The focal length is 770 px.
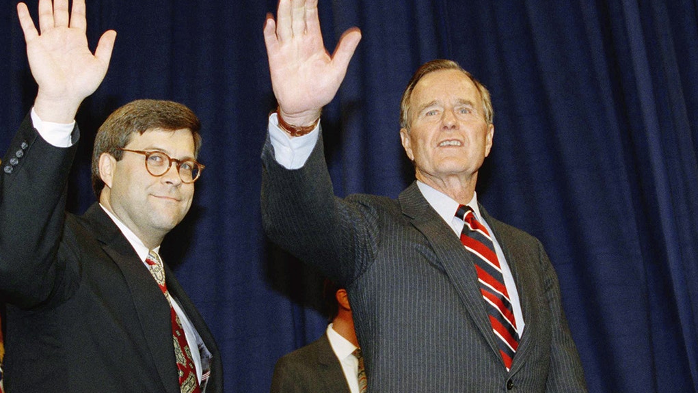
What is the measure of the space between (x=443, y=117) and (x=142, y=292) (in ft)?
3.17

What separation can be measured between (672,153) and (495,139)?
734 mm

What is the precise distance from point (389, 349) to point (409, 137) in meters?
0.77

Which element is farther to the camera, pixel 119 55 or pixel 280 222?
pixel 119 55

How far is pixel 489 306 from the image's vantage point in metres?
1.85

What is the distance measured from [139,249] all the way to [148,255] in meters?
0.04

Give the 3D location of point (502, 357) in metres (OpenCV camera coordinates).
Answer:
(0.35, 0.37, 1.75)

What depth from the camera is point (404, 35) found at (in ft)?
11.4

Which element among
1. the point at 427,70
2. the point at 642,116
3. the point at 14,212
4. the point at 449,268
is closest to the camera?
the point at 14,212

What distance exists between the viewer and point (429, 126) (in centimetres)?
221

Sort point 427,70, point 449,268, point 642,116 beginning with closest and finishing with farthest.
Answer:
point 449,268 < point 427,70 < point 642,116

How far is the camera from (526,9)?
350 cm

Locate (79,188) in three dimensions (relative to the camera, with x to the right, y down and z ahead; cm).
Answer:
(-124, -3, 350)

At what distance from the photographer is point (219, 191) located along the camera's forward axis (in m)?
3.48

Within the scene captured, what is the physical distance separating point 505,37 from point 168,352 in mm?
2321

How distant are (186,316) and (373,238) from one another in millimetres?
760

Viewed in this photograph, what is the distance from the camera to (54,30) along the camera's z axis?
160cm

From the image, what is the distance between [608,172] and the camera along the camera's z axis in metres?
3.28

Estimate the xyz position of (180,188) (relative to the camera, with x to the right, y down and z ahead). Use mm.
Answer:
(-530, -26, 2400)

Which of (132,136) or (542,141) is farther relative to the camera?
(542,141)

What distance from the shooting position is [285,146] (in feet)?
5.12

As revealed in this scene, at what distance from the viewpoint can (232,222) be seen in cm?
345

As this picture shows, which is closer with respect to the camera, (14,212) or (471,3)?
(14,212)
